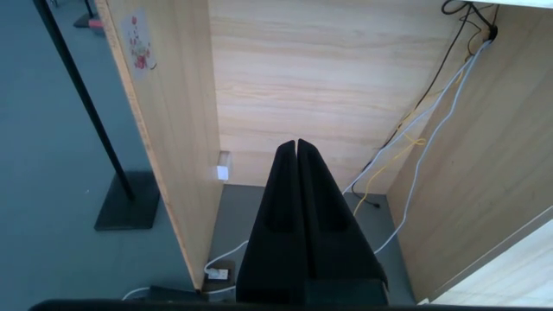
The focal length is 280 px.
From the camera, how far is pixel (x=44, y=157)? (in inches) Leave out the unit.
49.5
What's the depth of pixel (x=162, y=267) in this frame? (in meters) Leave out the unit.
1.026
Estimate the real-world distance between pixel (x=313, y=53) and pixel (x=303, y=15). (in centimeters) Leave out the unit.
11.2
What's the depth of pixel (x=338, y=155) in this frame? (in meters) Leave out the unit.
1.154
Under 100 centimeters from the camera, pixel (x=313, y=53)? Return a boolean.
True
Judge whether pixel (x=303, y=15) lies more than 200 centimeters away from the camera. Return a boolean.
False
